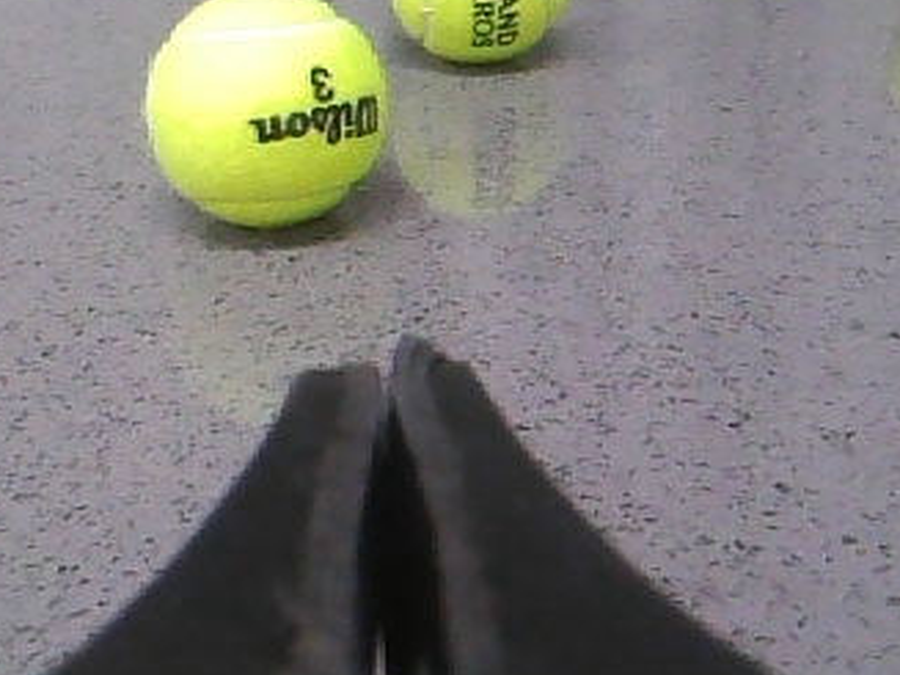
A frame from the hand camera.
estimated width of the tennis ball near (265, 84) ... 0.066 m
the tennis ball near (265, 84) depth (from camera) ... 0.357 m
